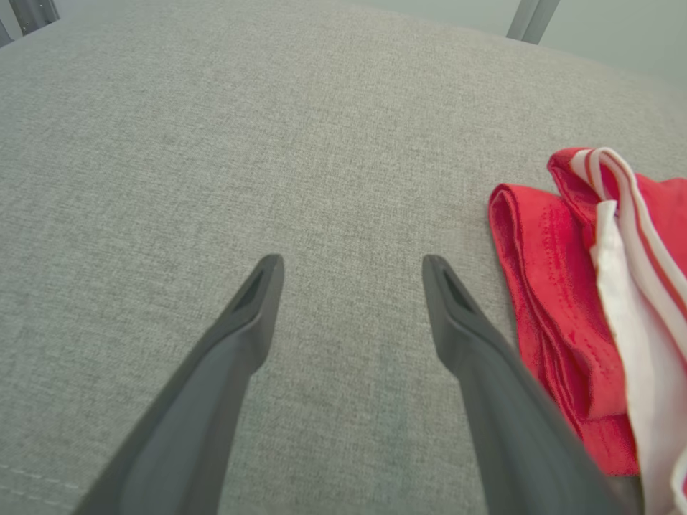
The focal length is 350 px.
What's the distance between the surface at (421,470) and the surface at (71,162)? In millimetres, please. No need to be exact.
about 206 mm
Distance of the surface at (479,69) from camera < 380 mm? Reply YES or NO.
YES
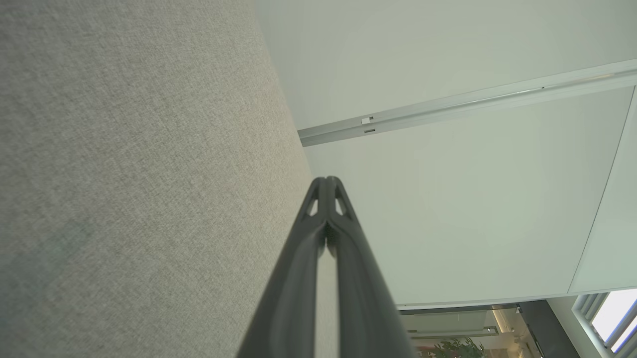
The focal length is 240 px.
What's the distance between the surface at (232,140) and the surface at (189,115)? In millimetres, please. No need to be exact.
about 53 mm
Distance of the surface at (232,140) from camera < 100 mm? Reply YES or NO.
NO
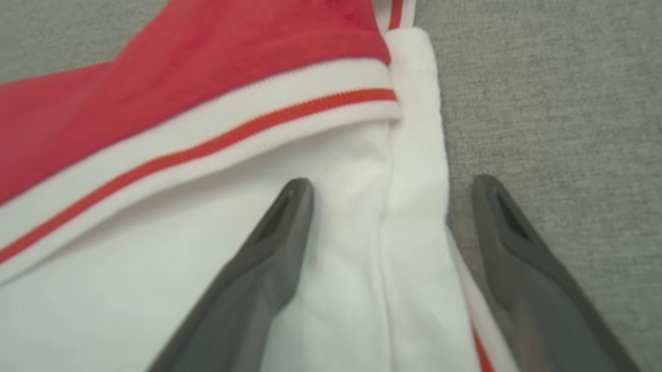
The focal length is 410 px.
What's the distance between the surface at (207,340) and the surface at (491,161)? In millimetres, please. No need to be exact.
about 75 mm
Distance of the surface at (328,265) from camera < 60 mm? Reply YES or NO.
NO
